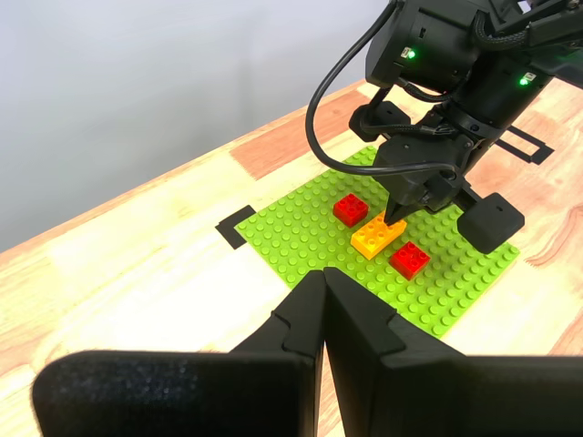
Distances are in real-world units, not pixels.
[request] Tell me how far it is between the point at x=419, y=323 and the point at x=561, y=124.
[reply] Somewhere around 494 millimetres.
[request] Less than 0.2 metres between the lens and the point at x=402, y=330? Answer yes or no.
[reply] Yes.
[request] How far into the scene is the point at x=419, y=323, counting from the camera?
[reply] Looks like 381 millimetres.
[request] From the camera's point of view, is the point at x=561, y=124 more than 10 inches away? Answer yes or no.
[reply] Yes.
